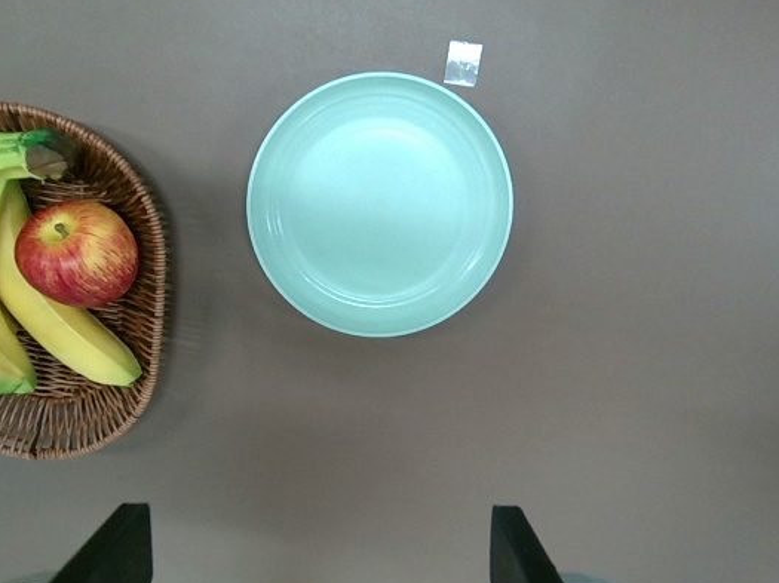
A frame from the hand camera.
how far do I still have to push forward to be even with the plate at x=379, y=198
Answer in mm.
The gripper's remaining advance to be level with the plate at x=379, y=198 is 293 mm.
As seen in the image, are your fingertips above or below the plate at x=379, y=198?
In the image, the fingertips are below the plate at x=379, y=198.
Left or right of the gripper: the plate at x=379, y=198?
In the photo, the plate at x=379, y=198 is found to the right of the gripper.
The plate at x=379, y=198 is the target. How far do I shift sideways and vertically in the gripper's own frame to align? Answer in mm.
In the gripper's own frame, pointing the fingers straight at the plate at x=379, y=198 calls for a shift of 25 mm right and 116 mm up.
